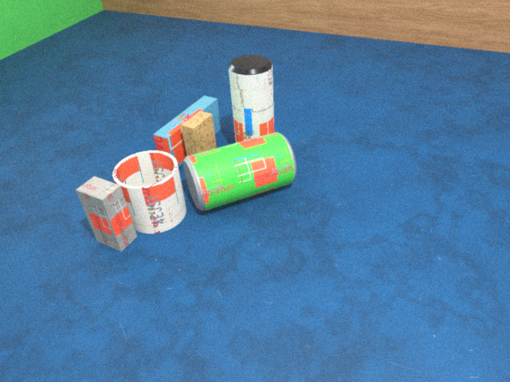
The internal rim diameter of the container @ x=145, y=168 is 0.06m.
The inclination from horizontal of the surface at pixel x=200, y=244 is 0 degrees.
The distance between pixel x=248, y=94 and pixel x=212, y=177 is 0.12m.
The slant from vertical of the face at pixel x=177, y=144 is 0 degrees.
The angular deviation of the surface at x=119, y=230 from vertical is 0 degrees.
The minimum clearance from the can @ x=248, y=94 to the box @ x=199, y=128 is 0.03m.
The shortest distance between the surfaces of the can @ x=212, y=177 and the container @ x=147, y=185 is 0.01m.
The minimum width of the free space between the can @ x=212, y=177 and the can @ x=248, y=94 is 0.01m.
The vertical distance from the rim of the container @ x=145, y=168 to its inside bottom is 0.06m.
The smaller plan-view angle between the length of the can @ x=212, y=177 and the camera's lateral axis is 23 degrees.
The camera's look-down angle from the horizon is 40 degrees.
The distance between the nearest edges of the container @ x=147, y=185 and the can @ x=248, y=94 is 0.10m.
